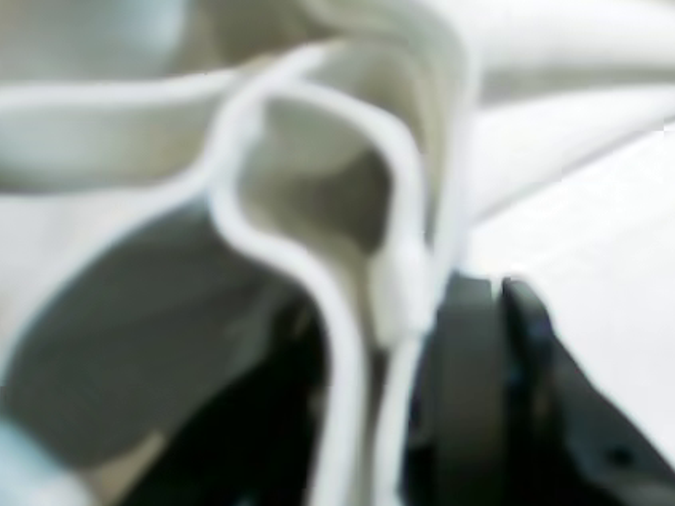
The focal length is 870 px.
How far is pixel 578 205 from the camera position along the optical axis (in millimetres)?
237

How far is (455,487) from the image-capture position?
92 mm

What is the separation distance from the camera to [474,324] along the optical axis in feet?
0.34

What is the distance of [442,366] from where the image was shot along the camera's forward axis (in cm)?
9.8

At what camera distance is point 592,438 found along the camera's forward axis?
0.276 ft

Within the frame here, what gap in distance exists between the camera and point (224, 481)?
81mm

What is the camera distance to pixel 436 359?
0.328 feet

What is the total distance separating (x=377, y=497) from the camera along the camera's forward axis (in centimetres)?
9.4

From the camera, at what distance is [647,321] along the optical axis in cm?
22.7
